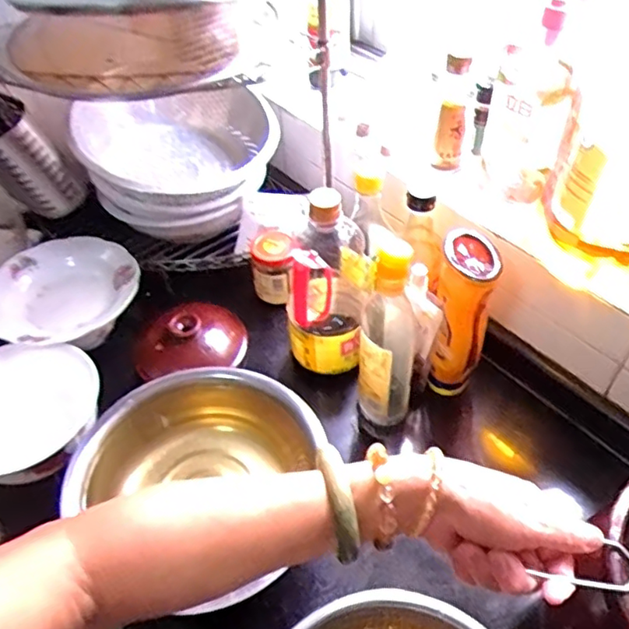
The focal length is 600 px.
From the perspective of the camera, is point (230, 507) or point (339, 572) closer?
point (230, 507)

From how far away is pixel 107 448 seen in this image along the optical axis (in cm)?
66.0

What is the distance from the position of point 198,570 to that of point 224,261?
1.951 ft

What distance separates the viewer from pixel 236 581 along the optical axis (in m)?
0.38

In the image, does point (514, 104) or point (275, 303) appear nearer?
point (514, 104)

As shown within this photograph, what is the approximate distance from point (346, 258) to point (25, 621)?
1.757 ft

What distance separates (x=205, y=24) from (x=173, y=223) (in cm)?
27.1

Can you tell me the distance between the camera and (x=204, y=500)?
37.4cm

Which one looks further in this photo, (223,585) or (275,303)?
(275,303)

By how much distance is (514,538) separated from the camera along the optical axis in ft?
1.26

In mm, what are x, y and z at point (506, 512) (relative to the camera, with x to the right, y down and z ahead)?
(121, 125, 380)

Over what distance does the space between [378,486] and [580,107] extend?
1.306 feet

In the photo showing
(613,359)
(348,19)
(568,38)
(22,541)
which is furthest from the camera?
(348,19)

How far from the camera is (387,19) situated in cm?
99.5

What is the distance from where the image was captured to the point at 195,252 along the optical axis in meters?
0.95

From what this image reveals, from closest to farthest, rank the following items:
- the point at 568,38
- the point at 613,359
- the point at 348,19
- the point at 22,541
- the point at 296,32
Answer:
the point at 22,541
the point at 568,38
the point at 613,359
the point at 296,32
the point at 348,19

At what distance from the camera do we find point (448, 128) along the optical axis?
29.52 inches

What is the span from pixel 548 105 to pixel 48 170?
2.174 ft

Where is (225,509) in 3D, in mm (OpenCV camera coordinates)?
(-55, 121, 373)

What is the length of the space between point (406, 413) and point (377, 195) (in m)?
0.28

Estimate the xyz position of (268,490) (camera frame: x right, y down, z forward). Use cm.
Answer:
(-2.9, 11.4, 39.0)

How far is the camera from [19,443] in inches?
29.98

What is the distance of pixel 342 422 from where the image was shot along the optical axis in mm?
774
